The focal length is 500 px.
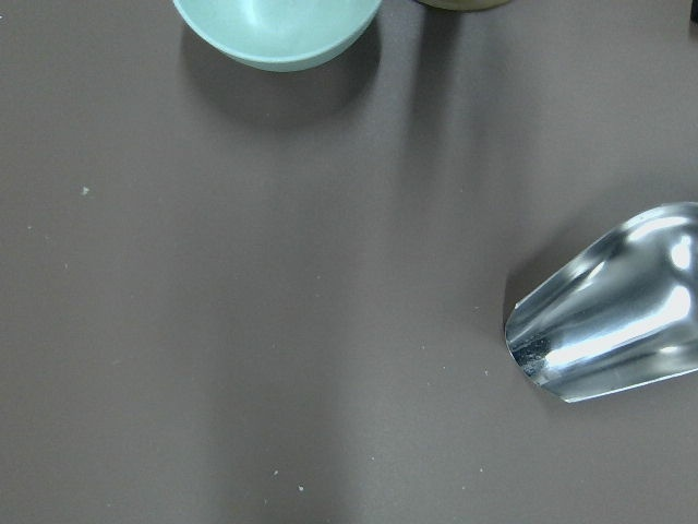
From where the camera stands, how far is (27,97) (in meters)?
0.345

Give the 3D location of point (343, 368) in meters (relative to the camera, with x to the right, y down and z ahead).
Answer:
(-0.005, 0.071, 0.330)

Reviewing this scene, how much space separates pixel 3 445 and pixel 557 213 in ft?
1.313

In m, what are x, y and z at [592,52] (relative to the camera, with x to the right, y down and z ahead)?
(0.159, -0.136, 0.329)

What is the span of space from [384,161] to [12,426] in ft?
1.007

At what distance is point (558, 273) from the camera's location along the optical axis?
12.08 inches

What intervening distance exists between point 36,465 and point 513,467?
1.037 feet

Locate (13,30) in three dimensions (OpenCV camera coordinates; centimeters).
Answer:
(-23.3, -15.9, 34.6)

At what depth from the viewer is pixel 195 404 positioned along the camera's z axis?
0.334m

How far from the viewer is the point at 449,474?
0.326 metres

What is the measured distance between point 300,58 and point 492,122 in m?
0.132

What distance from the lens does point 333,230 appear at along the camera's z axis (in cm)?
33.3

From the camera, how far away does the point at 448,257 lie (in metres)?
0.330

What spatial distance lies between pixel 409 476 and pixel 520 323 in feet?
0.400

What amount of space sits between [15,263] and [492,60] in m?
0.348

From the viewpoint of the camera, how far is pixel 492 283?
32.8cm

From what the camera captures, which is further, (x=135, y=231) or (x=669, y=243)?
(x=135, y=231)

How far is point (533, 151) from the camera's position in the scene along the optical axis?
0.329 meters

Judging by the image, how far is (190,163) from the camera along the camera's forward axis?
33.8cm

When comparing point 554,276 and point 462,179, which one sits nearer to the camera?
point 554,276

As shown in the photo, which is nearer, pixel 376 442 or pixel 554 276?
pixel 554 276
